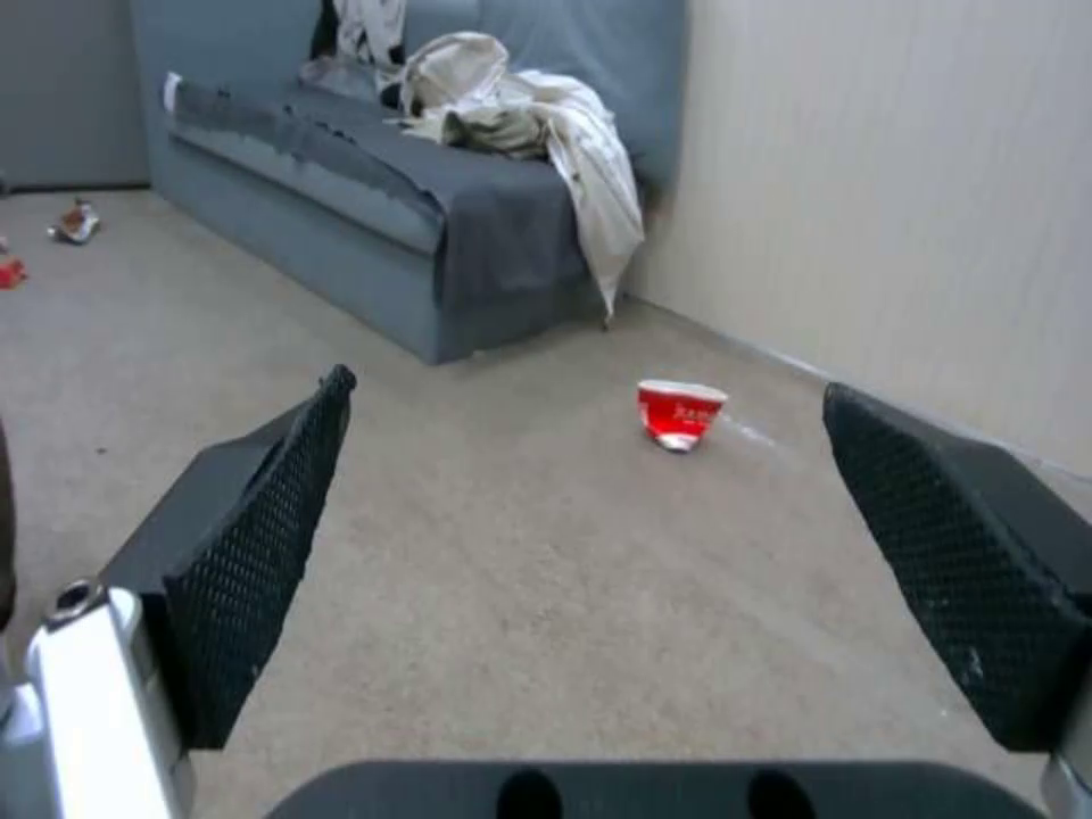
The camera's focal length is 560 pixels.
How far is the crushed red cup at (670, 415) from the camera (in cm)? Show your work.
True size: about 12.7 cm
Opposite edges: (640, 413), (714, 420)
Size in the image = sqrt((714 - 640)^2 + (420 - 413)^2) = 74 px
Distance from the camera = focal length * true size / size in the image = 560 * 12.7 / 74 = 96.1 cm
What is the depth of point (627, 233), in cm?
127.6
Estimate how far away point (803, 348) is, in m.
1.356
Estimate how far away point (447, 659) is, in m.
0.557
